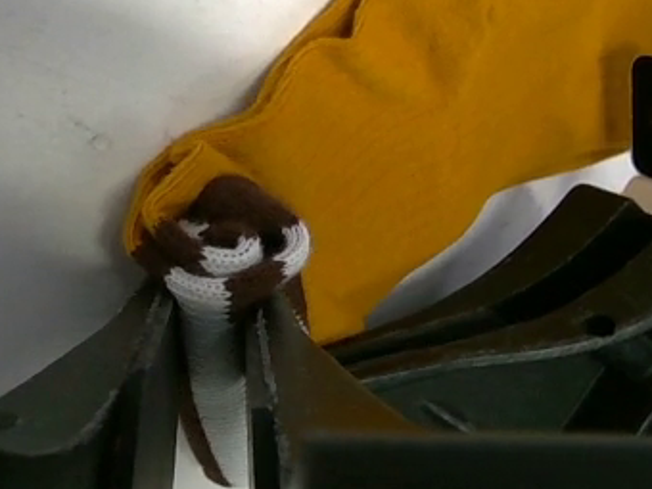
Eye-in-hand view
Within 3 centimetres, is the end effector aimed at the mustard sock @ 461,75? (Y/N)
N.
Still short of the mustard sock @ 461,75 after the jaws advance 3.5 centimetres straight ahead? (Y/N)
Y.
